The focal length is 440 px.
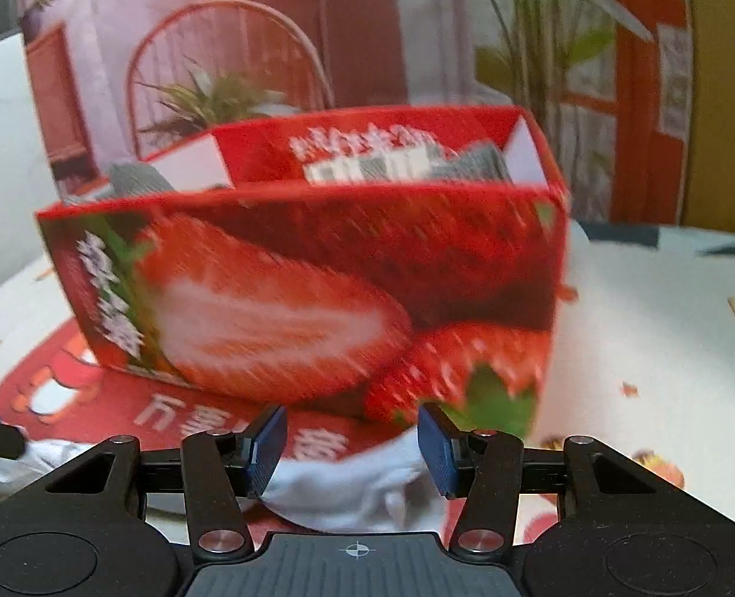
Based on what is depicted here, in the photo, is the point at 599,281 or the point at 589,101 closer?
the point at 599,281

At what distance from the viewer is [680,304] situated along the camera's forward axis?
28.5 centimetres

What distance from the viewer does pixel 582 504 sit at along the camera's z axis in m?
0.063

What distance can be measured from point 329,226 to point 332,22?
0.496m

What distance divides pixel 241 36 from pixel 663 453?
0.696 meters

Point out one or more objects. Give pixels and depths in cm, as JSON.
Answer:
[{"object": "box", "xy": [313, 285], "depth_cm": 18.8}, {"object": "chair", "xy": [226, 2], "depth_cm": 53.2}]

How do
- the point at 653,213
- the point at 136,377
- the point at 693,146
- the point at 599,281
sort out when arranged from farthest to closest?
the point at 653,213
the point at 693,146
the point at 599,281
the point at 136,377

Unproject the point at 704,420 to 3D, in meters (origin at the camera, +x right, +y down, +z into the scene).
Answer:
(0.192, 0.067, 0.188)

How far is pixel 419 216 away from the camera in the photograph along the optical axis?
15.7 centimetres

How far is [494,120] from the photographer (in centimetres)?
33.0

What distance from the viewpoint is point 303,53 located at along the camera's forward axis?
55.6 cm

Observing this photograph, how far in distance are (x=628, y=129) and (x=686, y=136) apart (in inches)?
3.47

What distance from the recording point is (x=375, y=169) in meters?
0.380

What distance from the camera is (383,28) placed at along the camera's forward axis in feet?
1.664

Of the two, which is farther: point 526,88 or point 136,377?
point 526,88

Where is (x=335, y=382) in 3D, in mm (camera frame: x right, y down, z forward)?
(-16, 42, 218)

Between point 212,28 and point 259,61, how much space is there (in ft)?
0.345

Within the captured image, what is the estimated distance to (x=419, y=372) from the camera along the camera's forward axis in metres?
0.198
